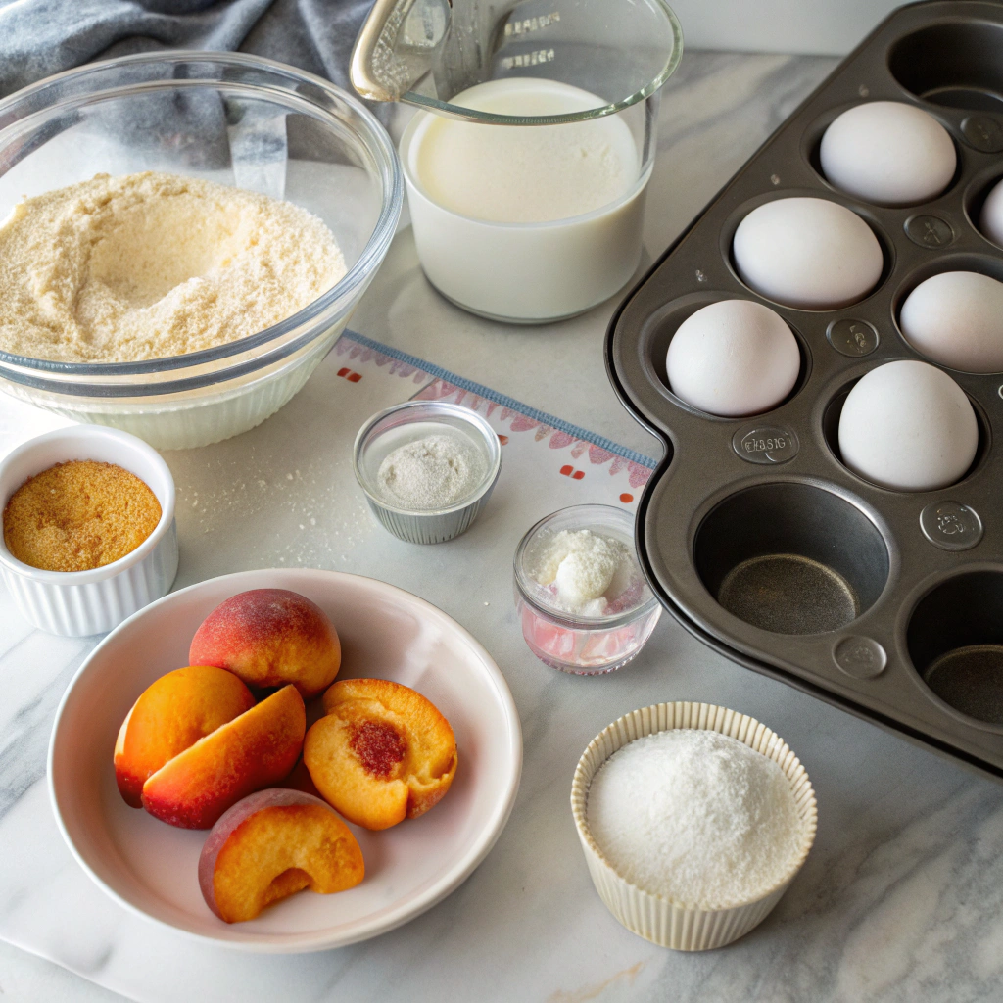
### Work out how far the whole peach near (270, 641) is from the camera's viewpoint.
Looks like 553 mm.

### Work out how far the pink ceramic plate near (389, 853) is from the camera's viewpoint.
Looks like 543 mm.

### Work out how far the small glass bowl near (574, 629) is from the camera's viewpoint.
Looks like 585 mm.

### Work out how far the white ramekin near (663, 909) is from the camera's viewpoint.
Looks like 506 mm.

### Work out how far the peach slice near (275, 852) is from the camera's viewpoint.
Looks like 513 mm.

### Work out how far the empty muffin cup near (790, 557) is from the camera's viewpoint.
Looks like 625 mm.

